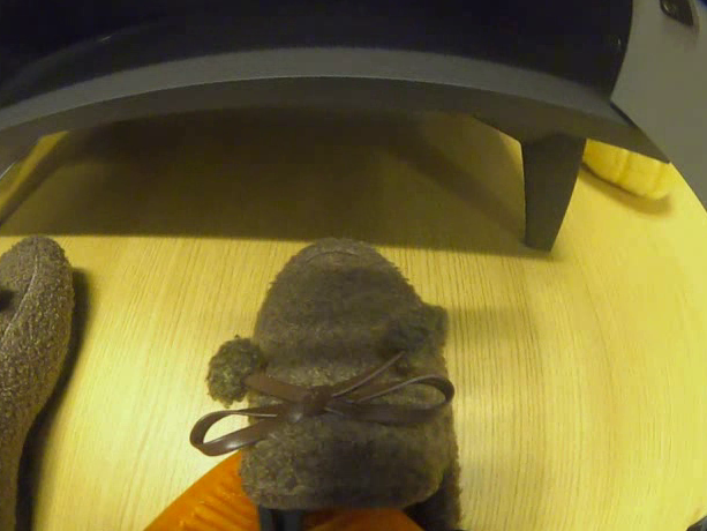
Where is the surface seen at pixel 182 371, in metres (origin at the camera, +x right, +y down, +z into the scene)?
(-0.087, 0.062, 0.168)

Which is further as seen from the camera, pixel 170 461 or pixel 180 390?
pixel 180 390

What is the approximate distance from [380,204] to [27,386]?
0.249 meters

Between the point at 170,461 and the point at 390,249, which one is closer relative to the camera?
the point at 170,461

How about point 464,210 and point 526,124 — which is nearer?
point 526,124

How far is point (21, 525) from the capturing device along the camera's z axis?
87mm

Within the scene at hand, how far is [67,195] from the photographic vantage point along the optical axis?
0.833 feet

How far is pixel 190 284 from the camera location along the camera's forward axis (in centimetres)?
20.3

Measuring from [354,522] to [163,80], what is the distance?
20.9 cm

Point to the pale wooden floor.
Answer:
(613,366)

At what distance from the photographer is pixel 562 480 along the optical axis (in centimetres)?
14.2

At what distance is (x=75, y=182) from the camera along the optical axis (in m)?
0.266

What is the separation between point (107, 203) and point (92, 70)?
0.130m

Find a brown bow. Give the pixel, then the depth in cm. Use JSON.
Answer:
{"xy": [313, 402], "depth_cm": 10.7}

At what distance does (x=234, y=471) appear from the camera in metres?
0.102

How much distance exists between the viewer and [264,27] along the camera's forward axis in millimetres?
180

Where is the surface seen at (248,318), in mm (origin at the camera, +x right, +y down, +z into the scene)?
(-57, 32, 192)

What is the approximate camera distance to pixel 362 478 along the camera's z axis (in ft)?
0.298

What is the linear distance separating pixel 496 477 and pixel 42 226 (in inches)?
15.05
